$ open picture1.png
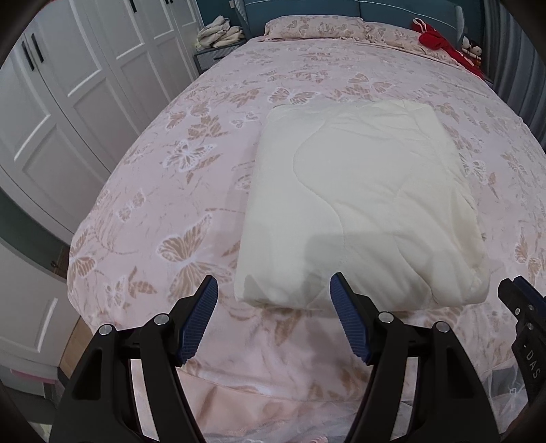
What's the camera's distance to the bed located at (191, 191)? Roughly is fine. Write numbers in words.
Thirty-four centimetres.
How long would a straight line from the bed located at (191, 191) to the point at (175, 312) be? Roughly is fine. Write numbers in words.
Thirty centimetres.
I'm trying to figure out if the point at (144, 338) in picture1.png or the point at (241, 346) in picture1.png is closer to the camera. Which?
The point at (144, 338) in picture1.png.
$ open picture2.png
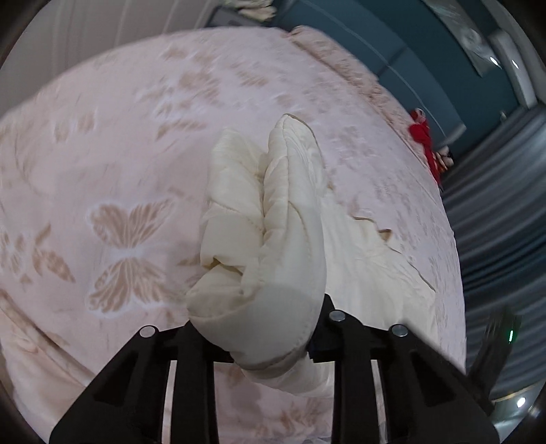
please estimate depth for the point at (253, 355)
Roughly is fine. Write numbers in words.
Seven centimetres.
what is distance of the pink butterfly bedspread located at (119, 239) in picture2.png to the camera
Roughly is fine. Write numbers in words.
Sixteen centimetres.
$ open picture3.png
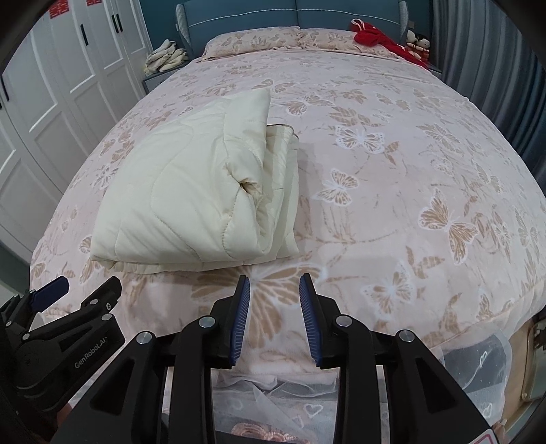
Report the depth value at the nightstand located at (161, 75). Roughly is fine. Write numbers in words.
One hundred twenty-nine centimetres.
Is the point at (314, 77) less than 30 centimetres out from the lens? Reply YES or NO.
NO.
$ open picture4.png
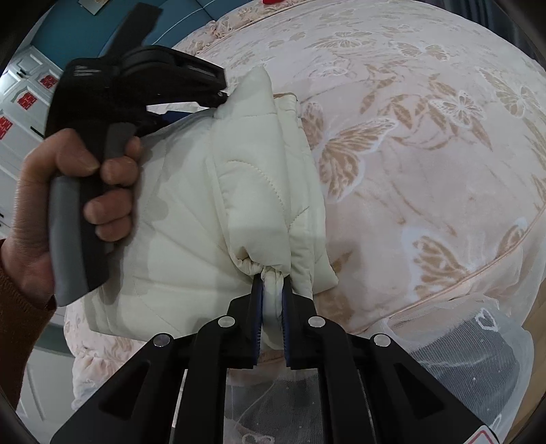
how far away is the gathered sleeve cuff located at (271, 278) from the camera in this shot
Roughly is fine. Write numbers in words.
Eleven centimetres.
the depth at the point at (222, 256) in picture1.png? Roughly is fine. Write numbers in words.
Twenty-seven centimetres.
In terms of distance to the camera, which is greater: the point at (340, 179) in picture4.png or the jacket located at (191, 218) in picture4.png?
The point at (340, 179) in picture4.png.
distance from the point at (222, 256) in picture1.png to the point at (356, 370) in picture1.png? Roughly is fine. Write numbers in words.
Twenty-two centimetres.
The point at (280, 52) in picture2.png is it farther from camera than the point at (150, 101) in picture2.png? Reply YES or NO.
YES.
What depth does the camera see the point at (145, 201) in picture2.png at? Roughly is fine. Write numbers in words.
Nineteen centimetres.
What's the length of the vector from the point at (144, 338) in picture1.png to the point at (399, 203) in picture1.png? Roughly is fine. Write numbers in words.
Eighteen centimetres.
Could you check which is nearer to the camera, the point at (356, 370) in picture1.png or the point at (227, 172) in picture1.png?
The point at (356, 370) in picture1.png.
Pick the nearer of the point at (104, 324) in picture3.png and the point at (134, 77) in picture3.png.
The point at (104, 324) in picture3.png.
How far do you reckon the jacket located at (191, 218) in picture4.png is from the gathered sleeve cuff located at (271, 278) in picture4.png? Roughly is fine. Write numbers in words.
Seven centimetres.
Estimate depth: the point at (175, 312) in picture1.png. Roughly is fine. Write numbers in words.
Eight centimetres.
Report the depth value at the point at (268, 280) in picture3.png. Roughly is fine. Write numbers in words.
Twenty-four centimetres.
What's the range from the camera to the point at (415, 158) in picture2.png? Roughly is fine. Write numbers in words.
One hundred twenty-one centimetres.
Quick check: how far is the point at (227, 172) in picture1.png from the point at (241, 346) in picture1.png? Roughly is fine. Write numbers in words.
Twenty-eight centimetres.
